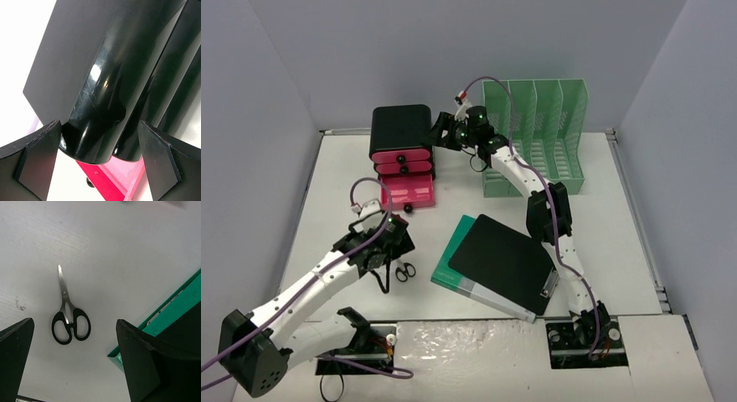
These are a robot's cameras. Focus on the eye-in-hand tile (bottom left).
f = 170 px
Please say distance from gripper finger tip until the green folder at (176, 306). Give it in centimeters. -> Around 19 centimeters, I'd say.
